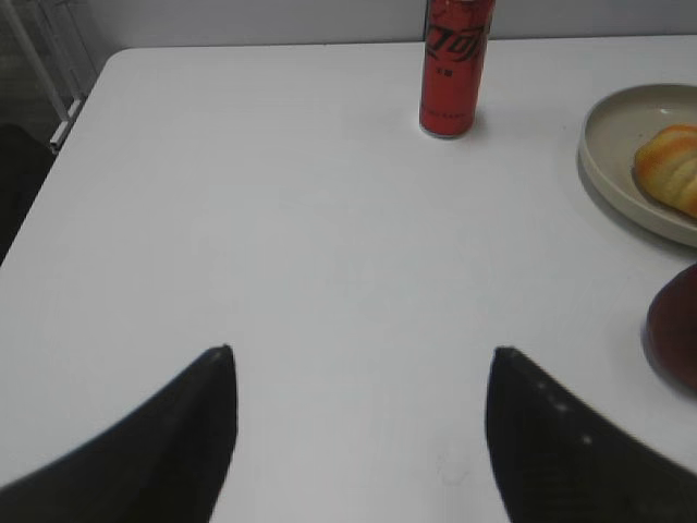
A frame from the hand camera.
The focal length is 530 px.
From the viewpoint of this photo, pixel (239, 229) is 479 mm away.
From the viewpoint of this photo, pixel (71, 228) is 486 mm away.
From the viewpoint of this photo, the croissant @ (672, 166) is 446 mm away.
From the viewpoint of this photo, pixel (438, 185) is 511 mm away.
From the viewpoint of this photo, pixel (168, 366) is 388 mm away.
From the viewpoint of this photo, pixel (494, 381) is 112 mm away.
